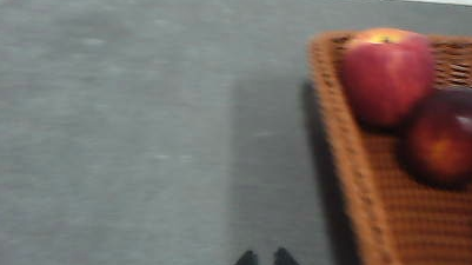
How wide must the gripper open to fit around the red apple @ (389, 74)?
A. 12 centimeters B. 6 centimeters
B
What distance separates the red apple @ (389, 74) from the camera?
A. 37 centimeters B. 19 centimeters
A
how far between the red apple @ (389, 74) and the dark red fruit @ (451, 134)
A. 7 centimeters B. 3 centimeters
A
